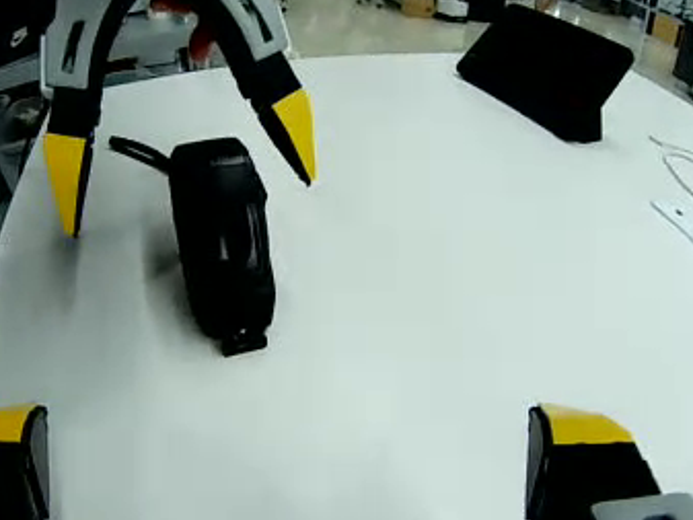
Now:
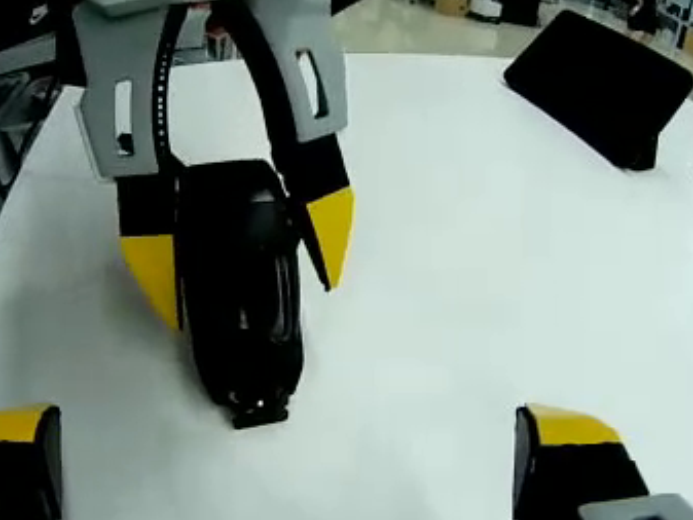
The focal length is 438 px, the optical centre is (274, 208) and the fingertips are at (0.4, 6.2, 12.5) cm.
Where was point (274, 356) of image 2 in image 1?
[251, 291]
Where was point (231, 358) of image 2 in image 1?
[216, 289]
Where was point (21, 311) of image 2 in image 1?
[30, 310]
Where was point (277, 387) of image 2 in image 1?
[257, 321]
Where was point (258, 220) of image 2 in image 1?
[230, 179]
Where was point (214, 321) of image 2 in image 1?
[200, 254]
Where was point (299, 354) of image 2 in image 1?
[271, 288]
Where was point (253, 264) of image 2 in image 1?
[229, 206]
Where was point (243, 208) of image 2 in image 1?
[219, 169]
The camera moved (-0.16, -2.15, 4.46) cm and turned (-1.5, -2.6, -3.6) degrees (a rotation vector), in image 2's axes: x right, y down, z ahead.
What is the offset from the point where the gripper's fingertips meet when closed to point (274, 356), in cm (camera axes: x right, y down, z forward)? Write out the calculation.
Same point in image 1: (251, 291)
Lens distortion: small
Without the rotation = (251, 291) rotated by (1.5, 2.6, 3.6) degrees = (266, 278)
Shift in y = 278 - 356 = -78 px
Pixels from centre = 278 - 208 = 70 px
Depth = (focal length * move down - pixels from centre * move ahead) / shift = (438 * (-2.15) - 70 * 4.46) / (-78) = (-941.7 - 312.2) / (-78) = -1253.9 / (-78) = 16.1 cm
Right of the camera ~ 0.0 cm
Down from the camera ~ 5.6 cm
From the fingertips = (right, down, depth) - fingertips = (0.0, 5.6, 16.1) - (0.4, 6.2, 12.5) = (-0.4, -0.6, 3.6) cm
Between the fingers? no
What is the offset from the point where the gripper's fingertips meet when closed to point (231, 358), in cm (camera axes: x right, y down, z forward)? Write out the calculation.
Same point in image 1: (216, 289)
Lens distortion: too large to triangulate
Estimated depth ~ 15.8 cm
Right of the camera ~ -1.6 cm
Down from the camera ~ 5.7 cm
From the fingertips = (right, down, depth) - fingertips = (-1.6, 5.7, 15.8) - (0.4, 6.2, 12.5) = (-2.0, -0.5, 3.3) cm
Between the fingers? no
